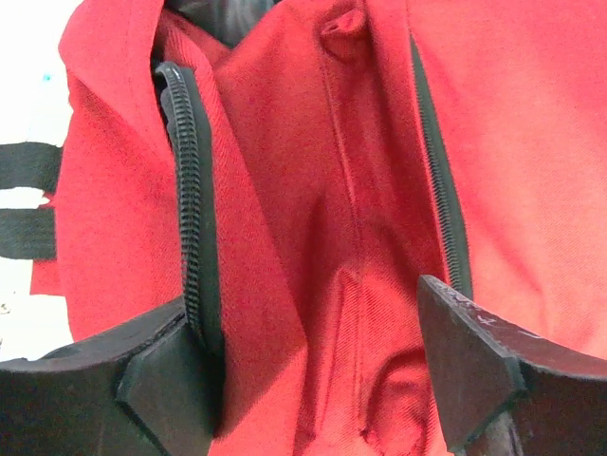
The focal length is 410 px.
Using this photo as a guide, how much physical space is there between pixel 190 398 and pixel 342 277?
100 millimetres

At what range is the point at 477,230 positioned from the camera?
0.627ft

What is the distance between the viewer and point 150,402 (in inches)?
2.98

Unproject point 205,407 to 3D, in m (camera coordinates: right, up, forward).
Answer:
(-0.025, -0.046, 0.105)

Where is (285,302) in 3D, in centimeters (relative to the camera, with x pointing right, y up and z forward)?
(-0.5, -2.2, 12.4)

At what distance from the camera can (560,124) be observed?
7.80 inches

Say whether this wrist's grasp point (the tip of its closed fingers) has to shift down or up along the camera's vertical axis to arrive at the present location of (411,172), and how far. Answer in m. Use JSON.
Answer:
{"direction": "up", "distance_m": 0.043}

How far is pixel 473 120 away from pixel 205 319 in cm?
16.0

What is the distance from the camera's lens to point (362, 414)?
7.09 inches

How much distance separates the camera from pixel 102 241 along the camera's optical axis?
17.8cm

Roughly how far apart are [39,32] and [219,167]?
0.41 meters

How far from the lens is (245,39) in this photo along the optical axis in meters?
0.18

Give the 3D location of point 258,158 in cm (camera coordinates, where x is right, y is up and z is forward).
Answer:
(-1.8, 2.9, 17.3)

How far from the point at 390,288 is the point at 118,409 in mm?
132

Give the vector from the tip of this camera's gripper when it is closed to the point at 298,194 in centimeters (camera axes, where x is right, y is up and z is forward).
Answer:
(-1.1, 3.5, 3.3)

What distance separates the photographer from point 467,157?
0.19m

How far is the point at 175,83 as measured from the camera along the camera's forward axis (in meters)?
0.12

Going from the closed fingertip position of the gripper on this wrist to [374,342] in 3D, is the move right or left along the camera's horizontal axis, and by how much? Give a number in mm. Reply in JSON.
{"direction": "right", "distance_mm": 22}

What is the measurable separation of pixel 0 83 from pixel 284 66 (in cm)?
37.5

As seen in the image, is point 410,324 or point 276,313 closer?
point 276,313

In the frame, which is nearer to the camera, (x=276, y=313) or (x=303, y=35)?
(x=276, y=313)

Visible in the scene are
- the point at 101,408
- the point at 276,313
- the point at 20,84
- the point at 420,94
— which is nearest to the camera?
the point at 101,408

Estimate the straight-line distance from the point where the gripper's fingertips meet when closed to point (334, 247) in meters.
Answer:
0.04

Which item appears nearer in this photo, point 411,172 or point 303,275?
point 411,172

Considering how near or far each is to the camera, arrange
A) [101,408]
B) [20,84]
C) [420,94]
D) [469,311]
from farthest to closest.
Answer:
[20,84], [420,94], [469,311], [101,408]

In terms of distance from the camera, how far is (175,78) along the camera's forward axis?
11.8 centimetres

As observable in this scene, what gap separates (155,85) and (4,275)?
36.0cm
